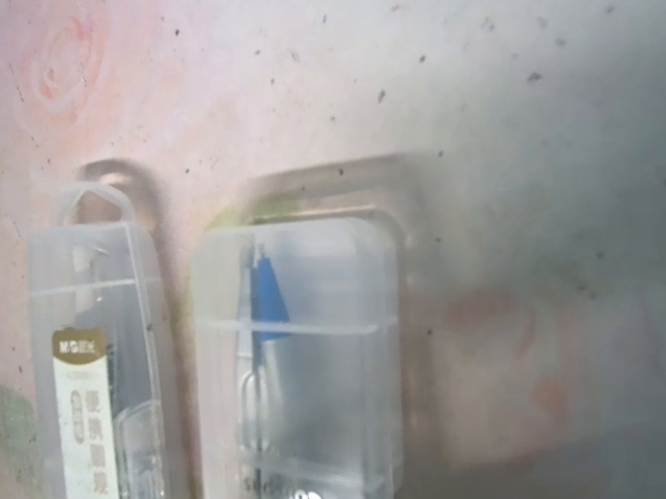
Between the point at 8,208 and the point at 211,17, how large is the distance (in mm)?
105

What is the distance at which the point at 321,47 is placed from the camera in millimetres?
105

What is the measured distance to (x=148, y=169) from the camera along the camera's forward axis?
0.129m

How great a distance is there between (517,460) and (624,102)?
59 mm

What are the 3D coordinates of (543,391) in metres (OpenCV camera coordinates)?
(0.036, 0.023, 0.087)

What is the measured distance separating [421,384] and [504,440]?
0.055ft

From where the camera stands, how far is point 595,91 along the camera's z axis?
84 millimetres

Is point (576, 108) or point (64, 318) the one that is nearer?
point (576, 108)

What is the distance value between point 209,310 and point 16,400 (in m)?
0.114

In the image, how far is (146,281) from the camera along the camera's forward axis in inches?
4.73

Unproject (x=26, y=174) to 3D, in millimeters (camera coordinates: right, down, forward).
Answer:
(-106, -24, 156)

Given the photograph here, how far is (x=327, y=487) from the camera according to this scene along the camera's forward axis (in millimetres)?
92

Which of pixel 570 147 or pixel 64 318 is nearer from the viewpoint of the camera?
pixel 570 147

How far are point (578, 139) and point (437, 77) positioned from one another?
26mm

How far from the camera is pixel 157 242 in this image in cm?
12.7

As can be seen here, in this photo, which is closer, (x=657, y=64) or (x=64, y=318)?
(x=657, y=64)

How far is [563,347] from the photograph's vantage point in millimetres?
86

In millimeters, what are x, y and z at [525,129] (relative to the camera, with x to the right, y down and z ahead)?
(32, -19, 88)

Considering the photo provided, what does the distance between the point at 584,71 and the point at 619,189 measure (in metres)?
0.019

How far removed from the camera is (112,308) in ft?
0.390

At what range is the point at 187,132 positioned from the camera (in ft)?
0.402
